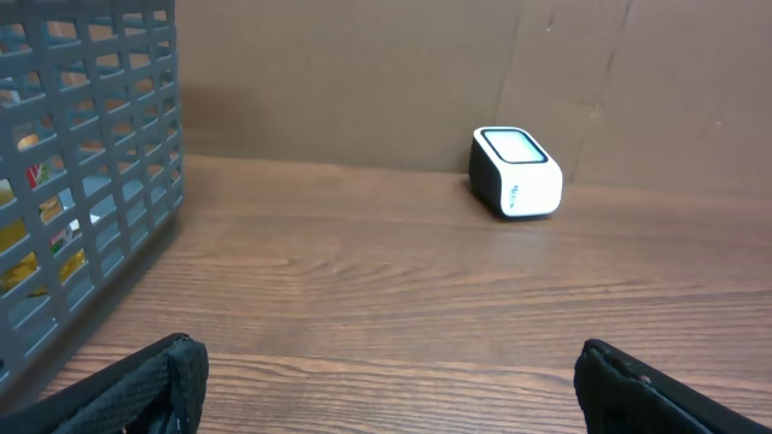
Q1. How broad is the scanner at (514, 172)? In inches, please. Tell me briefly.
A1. To fit around the scanner at (514, 172), the fingers should spread 4.9 in.

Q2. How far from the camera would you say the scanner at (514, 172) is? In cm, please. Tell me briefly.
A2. The distance from the camera to the scanner at (514, 172) is 48.0 cm.

